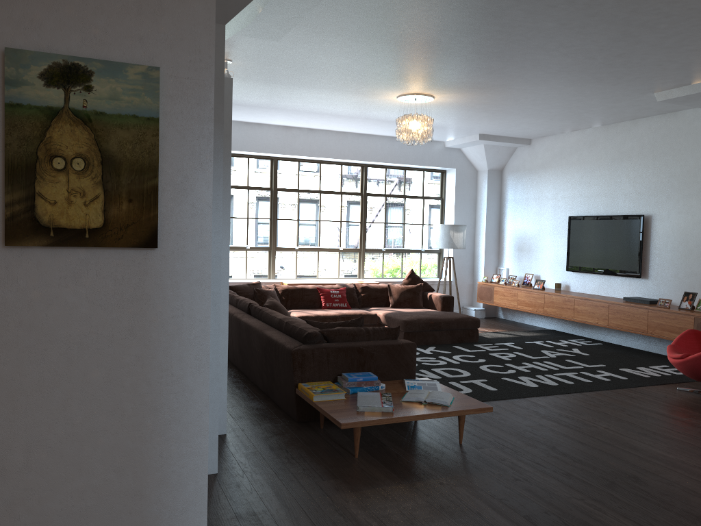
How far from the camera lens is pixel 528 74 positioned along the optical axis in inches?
232

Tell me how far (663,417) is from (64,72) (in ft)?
16.0

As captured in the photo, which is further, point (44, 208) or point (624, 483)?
point (624, 483)

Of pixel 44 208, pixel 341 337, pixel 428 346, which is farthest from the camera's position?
pixel 428 346

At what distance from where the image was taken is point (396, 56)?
543cm

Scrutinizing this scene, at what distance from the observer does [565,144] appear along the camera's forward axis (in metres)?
9.12

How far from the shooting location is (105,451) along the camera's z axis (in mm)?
2042

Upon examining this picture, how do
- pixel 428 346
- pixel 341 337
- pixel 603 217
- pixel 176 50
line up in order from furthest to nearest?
pixel 603 217 → pixel 428 346 → pixel 341 337 → pixel 176 50

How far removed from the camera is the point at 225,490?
10.7ft

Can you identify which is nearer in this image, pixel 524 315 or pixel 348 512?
pixel 348 512

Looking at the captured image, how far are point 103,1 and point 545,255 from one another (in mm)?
8502

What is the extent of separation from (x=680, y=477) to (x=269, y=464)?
8.09 ft

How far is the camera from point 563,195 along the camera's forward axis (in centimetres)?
916

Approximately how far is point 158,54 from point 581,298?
7343 millimetres

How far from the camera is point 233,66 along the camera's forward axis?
593 cm

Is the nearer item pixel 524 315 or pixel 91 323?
pixel 91 323

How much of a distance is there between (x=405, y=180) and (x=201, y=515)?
8771mm

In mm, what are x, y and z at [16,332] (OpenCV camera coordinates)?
(-1053, 219, 1916)

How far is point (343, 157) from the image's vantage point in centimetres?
962

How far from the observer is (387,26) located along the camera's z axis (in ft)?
15.2

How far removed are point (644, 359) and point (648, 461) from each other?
12.0ft

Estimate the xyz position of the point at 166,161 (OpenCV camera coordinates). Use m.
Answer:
(-0.63, -0.34, 2.07)

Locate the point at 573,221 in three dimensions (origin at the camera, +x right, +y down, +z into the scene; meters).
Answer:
(3.25, -0.60, 8.86)
